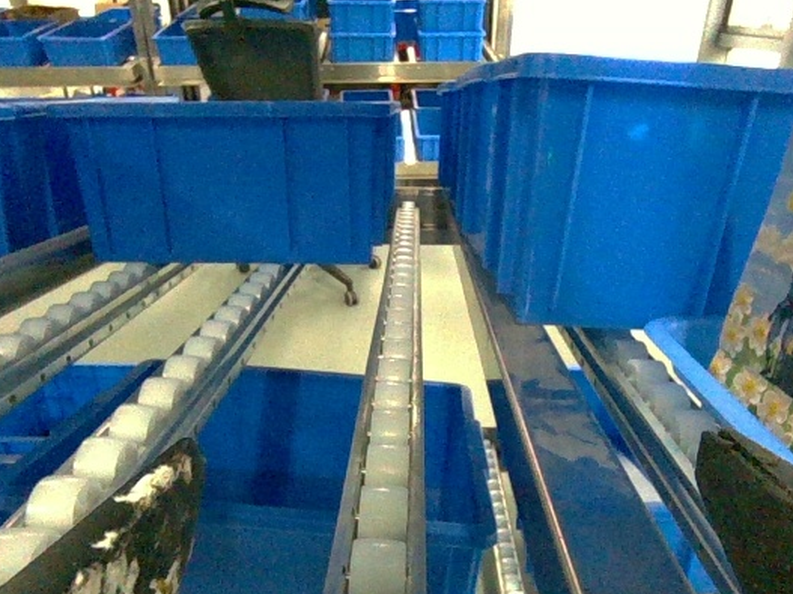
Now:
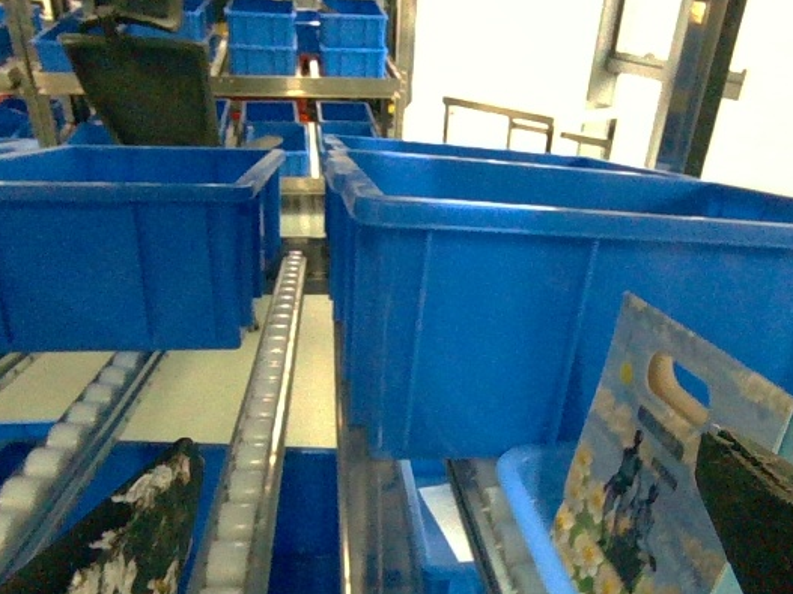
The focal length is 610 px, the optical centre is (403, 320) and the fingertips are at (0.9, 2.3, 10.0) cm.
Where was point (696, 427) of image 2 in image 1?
out of view
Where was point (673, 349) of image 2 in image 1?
out of view
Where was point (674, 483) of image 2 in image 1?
out of view
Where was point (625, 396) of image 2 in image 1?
out of view
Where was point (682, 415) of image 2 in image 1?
out of view
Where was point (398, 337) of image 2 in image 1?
[553, 196]
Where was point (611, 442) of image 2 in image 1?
[777, 273]
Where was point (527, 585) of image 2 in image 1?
[680, 427]
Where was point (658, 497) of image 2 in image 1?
out of view
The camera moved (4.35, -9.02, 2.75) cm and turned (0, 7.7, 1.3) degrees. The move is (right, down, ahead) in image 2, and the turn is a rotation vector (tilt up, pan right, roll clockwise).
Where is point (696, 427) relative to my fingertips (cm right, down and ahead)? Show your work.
Same point in image 1: out of view, so can't triangulate
Estimated depth: about 24.4 cm
Right of the camera = (x - centre x) * depth / focal length = (696 - 403) * 24.4 / 610 = 11.7 cm
Down from the camera = (y - centre y) * depth / focal length = (427 - 320) * 24.4 / 610 = 4.3 cm
Offset = (right, down, depth) - fingertips = (11.7, 4.3, 24.4) - (0.9, 2.3, 10.0) = (10.8, 2.0, 14.4) cm
Between the fingers? no
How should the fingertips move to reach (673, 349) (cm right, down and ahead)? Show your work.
Same point in image 1: out of view, so can't triangulate
Estimated depth: about 26.3 cm
Right of the camera = (x - centre x) * depth / focal length = (673 - 403) * 26.3 / 610 = 11.6 cm
Down from the camera = (y - centre y) * depth / focal length = (349 - 320) * 26.3 / 610 = 1.3 cm
Offset = (right, down, depth) - fingertips = (11.6, 1.3, 26.3) - (0.9, 2.3, 10.0) = (10.7, -1.0, 16.3) cm
Between the fingers? no
